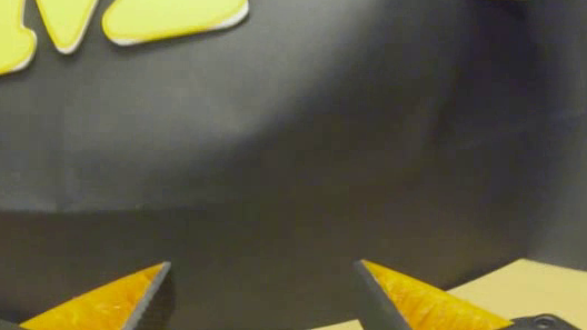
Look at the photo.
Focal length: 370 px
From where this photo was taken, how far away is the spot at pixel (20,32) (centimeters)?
27.5 cm

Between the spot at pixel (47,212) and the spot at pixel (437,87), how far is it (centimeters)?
39.4 cm

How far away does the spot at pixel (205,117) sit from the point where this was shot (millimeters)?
292 mm

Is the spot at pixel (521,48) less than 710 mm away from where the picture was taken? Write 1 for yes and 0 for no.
1

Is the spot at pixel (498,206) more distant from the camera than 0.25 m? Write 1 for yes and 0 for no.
1

